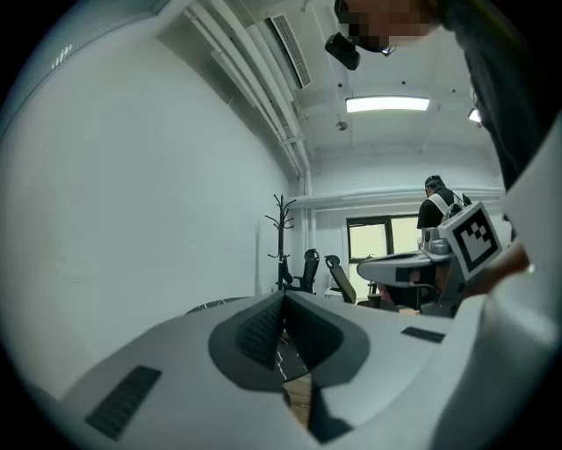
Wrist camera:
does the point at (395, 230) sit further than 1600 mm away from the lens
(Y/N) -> Y
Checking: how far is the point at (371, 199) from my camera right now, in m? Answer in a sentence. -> From the viewpoint of this photo, the point at (371, 199) is 2.06 m away.
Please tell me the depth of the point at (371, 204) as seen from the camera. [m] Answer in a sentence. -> The distance from the camera to the point at (371, 204) is 2.29 m.
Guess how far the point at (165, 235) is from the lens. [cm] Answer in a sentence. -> Looking through the camera, the point at (165, 235) is about 66 cm away.
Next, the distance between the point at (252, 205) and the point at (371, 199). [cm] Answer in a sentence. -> From the point at (252, 205) to the point at (371, 199) it is 204 cm.
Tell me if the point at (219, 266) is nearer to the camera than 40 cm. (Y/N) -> N
